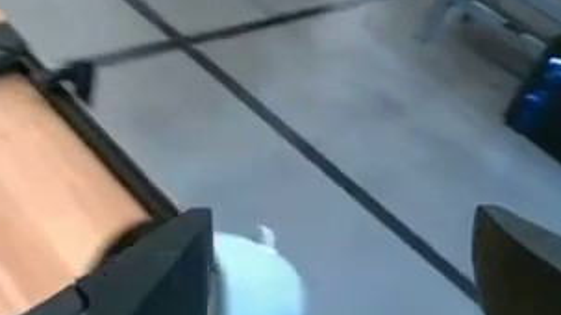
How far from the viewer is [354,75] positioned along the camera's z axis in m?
2.758

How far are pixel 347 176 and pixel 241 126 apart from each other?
42.4cm

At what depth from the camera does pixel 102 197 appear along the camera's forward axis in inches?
24.49

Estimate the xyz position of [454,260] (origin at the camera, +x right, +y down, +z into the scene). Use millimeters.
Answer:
(589, 346, 2039)

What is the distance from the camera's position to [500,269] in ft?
0.309

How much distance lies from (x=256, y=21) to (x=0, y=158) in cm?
231.5

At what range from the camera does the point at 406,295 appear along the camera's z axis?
185.7 centimetres

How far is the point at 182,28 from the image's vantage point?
257.3cm

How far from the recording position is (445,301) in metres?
1.891

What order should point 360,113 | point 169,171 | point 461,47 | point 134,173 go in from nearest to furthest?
1. point 134,173
2. point 169,171
3. point 360,113
4. point 461,47

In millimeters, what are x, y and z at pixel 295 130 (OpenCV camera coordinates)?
(57, -104, 2295)

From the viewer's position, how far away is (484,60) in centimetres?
334.0

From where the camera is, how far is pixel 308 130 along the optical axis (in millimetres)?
2323

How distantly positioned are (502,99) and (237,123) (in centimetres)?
153.8

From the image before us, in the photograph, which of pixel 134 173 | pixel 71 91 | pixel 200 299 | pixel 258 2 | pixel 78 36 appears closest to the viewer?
pixel 200 299

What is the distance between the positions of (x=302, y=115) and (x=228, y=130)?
1.172 feet

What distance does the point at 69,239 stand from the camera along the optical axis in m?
0.574

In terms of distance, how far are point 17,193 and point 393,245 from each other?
5.123 feet

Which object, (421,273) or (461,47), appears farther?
(461,47)

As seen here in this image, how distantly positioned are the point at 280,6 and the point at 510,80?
1318mm

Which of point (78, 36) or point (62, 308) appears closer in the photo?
point (62, 308)

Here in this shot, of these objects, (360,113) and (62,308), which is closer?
(62,308)

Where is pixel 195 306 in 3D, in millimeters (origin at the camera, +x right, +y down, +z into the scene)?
(-13, 23, 94)
